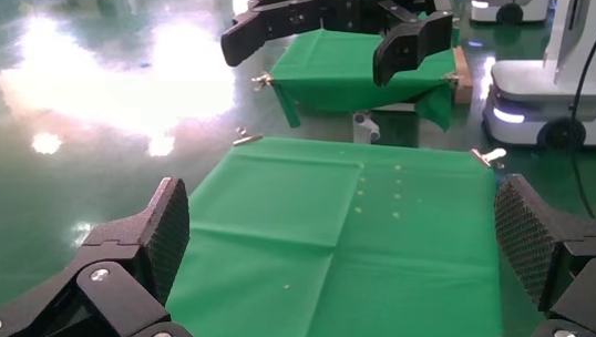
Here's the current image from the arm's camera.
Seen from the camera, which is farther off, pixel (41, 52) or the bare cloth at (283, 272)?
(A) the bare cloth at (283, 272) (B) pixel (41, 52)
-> B
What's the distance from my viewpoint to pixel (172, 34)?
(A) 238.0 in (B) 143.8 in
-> B
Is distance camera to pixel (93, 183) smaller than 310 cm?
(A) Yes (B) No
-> A
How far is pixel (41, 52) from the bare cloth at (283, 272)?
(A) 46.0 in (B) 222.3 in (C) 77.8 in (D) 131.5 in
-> D
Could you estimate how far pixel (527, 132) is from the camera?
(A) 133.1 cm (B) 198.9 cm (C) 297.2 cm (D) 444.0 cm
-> B
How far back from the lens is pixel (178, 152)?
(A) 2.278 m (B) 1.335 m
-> A
